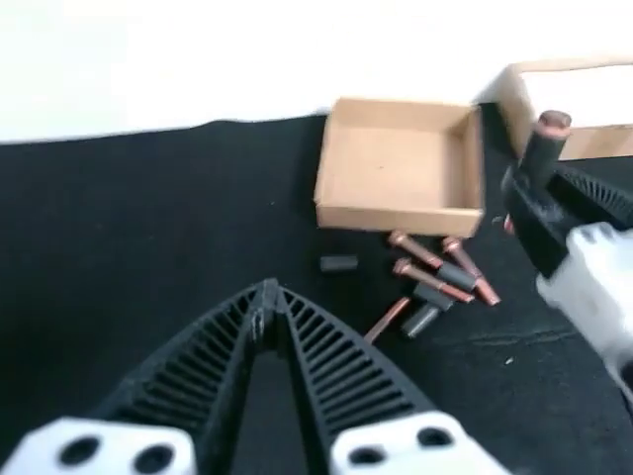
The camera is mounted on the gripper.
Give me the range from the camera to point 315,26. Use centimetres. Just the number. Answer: 43.8
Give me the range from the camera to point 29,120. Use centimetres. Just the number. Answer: 48.5
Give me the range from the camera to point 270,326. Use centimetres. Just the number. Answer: 11.8
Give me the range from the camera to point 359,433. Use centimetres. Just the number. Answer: 7.7
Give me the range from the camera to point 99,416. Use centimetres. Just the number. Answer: 7.9
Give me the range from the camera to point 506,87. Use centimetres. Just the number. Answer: 50.6
